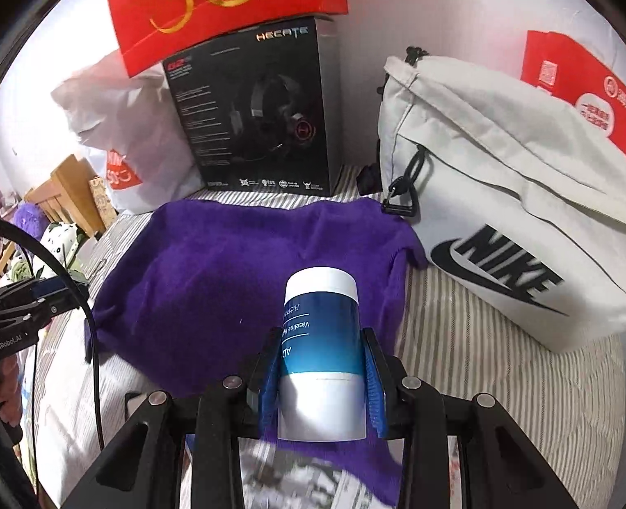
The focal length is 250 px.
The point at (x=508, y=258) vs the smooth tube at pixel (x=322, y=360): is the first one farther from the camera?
yes
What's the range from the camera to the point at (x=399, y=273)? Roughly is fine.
21 cm
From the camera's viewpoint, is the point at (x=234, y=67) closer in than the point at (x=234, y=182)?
yes
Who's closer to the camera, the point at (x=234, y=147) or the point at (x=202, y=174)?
the point at (x=234, y=147)
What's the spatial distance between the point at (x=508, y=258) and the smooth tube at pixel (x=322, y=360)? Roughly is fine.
17 cm
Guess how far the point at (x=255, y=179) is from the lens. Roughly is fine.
35 cm
